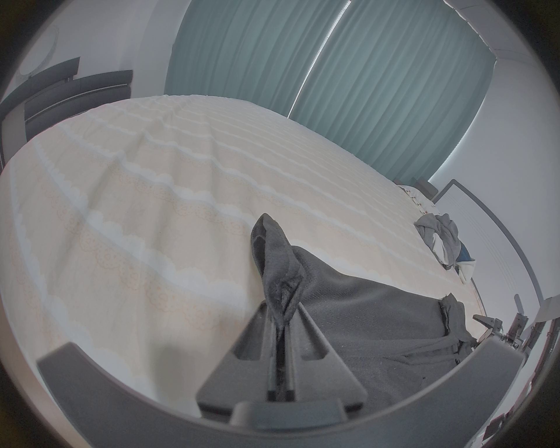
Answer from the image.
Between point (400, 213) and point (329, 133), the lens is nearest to point (400, 213).
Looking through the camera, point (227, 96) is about 1.2 m away.
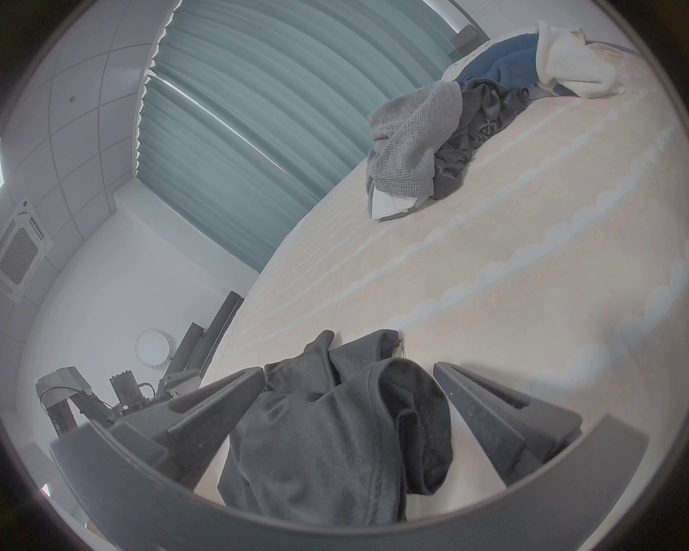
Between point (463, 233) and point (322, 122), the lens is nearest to point (463, 233).
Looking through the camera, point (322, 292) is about 0.3 m away.
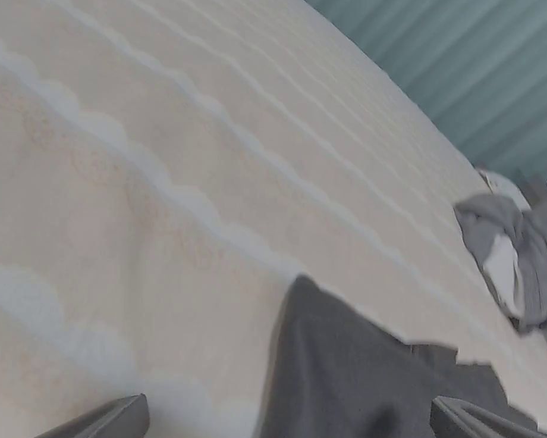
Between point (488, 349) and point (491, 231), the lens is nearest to point (488, 349).
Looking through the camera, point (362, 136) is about 0.4 m away.
